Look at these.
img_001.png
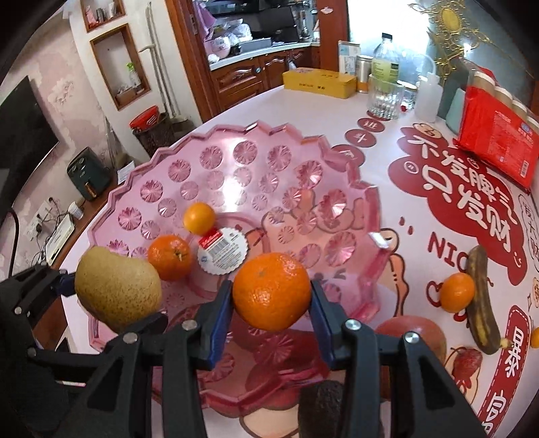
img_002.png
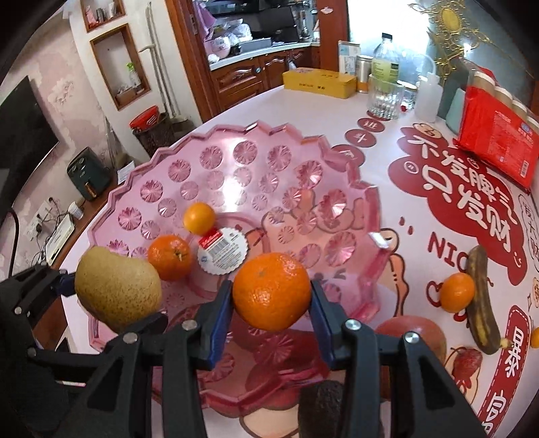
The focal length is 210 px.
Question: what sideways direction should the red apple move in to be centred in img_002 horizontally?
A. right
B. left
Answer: B

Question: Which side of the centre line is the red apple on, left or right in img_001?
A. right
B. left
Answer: A

